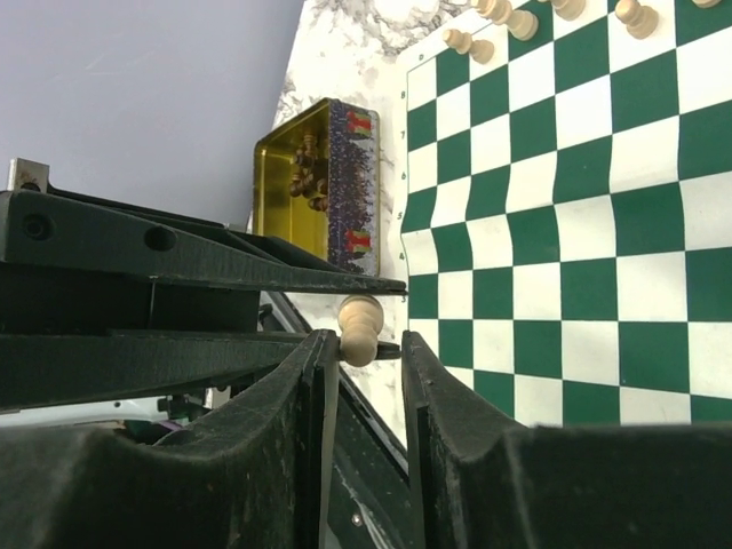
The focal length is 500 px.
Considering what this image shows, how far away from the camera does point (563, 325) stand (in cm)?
30.7

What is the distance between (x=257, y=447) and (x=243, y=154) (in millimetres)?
718

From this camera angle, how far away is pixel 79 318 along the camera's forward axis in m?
0.16

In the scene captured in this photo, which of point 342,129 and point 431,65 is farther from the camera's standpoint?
point 342,129

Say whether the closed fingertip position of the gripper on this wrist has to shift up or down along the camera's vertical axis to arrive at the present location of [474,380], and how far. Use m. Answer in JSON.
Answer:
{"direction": "down", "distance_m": 0.058}

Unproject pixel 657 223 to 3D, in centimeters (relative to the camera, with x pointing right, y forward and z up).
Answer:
(15.9, 26.3, 2.8)

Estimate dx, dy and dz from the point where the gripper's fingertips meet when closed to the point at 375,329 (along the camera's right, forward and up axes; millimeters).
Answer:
(3, 14, 2)

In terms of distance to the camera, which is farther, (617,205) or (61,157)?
(61,157)

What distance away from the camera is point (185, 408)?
0.48 meters

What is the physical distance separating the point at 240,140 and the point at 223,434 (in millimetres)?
702

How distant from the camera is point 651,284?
0.866ft

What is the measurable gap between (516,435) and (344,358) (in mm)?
125

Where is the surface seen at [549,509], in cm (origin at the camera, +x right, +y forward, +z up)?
(1.1, 3.0, -1.4)

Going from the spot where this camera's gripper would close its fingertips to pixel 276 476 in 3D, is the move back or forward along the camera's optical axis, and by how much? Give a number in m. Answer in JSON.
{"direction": "back", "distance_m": 0.080}

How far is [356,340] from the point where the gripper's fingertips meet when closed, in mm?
6

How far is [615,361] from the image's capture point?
0.912ft

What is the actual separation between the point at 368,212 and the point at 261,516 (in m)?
0.41

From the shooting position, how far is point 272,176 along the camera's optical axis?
595 millimetres

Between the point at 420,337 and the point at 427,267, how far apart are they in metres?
0.28

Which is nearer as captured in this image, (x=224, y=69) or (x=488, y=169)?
(x=488, y=169)

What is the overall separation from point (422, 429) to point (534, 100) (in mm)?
309

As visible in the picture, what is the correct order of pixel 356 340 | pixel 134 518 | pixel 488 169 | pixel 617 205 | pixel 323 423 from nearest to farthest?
pixel 134 518, pixel 323 423, pixel 356 340, pixel 617 205, pixel 488 169

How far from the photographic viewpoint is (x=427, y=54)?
0.42 m

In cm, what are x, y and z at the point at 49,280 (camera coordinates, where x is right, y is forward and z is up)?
(-9.8, 15.7, -0.2)

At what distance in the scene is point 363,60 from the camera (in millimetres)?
504

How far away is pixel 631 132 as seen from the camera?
27.6cm

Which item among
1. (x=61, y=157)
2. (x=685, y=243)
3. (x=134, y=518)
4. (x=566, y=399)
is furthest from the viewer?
(x=61, y=157)
